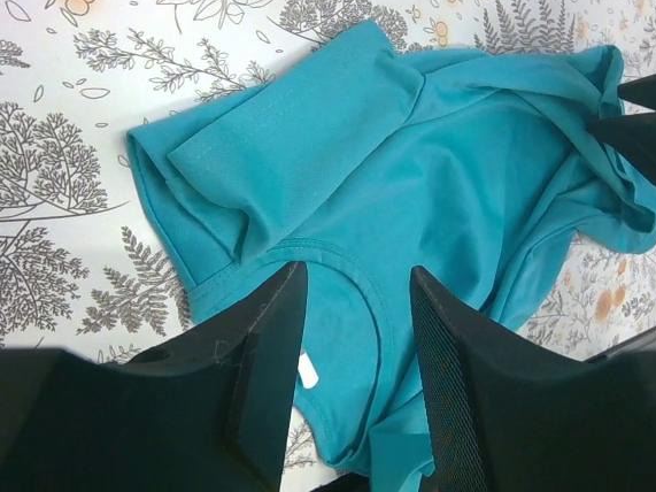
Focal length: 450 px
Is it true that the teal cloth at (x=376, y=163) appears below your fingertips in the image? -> No.
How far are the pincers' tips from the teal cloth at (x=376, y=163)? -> 14.8 cm.
